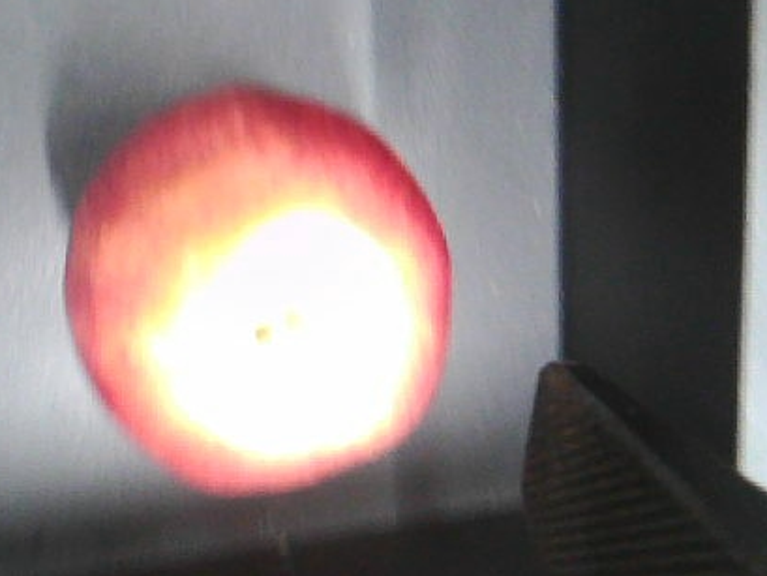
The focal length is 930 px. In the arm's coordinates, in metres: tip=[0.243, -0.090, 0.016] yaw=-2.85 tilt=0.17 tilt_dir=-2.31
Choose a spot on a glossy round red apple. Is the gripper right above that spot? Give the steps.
Glossy round red apple: at (259, 291)
Going straight down, the gripper lands at: (219, 304)
Offset right in the image ≈ 0.007 m
Offset up in the image ≈ 0.002 m
Image right, in the arm's axes = (cos(yaw), sin(yaw)) = (cos(-2.85), sin(-2.85)) = (-0.958, -0.287)
Image up, in the arm's axes = (-sin(yaw), cos(yaw)) = (0.287, -0.958)
Move = offset right × image right + offset up × image up = 0.007 × (-0.958, -0.287) + 0.002 × (0.287, -0.958) = (-0.006, -0.004) m
Target = tip + move = (0.243, -0.090) + (-0.006, -0.004) = (0.237, -0.094) m
Length of the move = √((-0.006)² + (-0.004)²) = 0.007 m
Lined up (within 0.02 m)? 0.007 < 0.02, so yes
